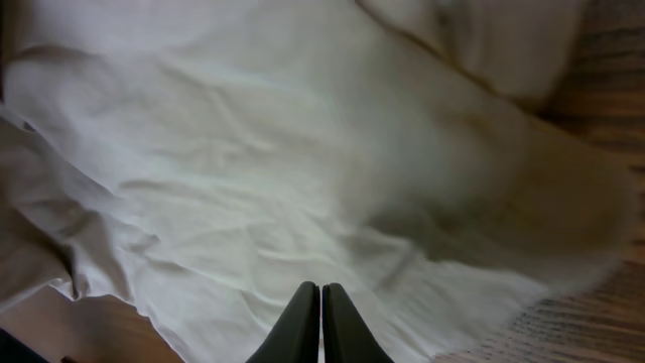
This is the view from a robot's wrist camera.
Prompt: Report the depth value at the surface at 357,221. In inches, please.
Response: approx. 5.1 in

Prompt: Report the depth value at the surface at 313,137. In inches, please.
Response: approx. 5.0 in

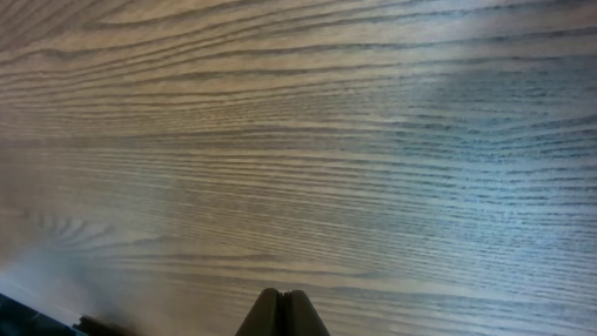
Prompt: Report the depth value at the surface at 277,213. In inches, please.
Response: approx. 9.0 in

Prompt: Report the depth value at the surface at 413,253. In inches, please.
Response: approx. 7.7 in

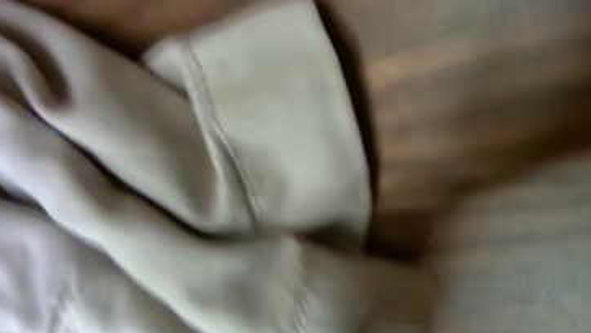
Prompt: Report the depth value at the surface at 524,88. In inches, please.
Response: approx. 3.9 in

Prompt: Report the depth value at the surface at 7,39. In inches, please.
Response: approx. 5.5 in

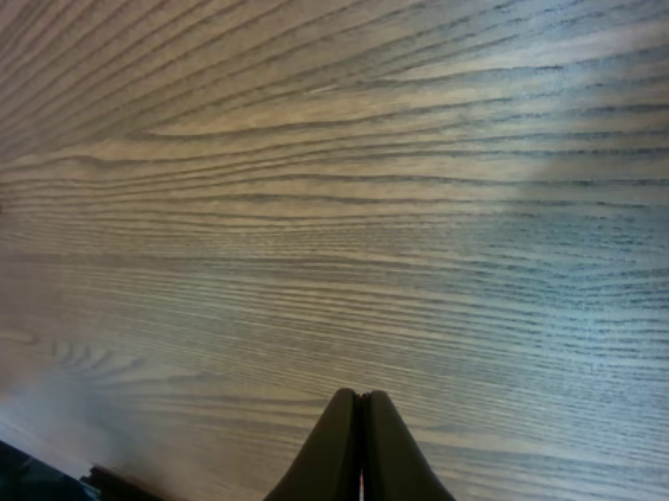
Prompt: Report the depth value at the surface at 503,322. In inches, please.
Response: approx. 7.0 in

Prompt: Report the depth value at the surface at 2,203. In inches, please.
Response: approx. 14.4 in

